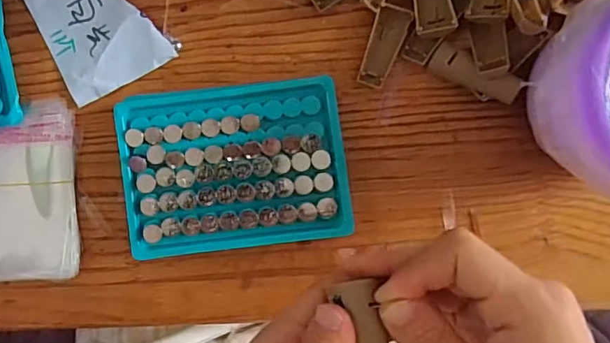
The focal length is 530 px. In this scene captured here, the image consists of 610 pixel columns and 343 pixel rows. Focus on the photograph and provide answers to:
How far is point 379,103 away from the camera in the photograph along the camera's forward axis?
346 millimetres

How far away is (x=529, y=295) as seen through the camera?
0.210 m

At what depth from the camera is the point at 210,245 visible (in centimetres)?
31.5

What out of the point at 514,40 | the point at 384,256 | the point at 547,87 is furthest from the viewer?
the point at 514,40

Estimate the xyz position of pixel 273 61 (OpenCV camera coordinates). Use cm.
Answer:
(-2.2, -7.0, 33.6)

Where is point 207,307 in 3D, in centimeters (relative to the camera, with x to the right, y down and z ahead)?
(-6.4, 8.6, 33.6)

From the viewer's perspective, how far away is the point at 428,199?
350mm

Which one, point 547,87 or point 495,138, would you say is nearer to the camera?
point 547,87

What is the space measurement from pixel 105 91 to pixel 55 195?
0.243ft

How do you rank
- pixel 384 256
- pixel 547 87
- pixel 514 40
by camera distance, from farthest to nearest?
1. pixel 514 40
2. pixel 547 87
3. pixel 384 256

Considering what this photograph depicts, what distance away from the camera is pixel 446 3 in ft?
1.093

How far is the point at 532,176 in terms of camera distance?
1.184ft

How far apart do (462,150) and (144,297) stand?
0.218m

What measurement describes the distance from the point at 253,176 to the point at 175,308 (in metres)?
0.100

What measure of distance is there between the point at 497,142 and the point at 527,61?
0.053 metres

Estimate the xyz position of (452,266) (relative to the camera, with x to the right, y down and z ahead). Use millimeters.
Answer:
(51, 35, 215)

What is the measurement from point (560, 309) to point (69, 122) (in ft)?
0.884

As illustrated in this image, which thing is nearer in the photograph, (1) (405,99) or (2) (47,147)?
(2) (47,147)

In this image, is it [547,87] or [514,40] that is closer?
[547,87]

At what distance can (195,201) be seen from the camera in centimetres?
30.9

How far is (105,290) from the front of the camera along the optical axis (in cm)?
32.3

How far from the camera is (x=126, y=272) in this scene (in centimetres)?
32.5
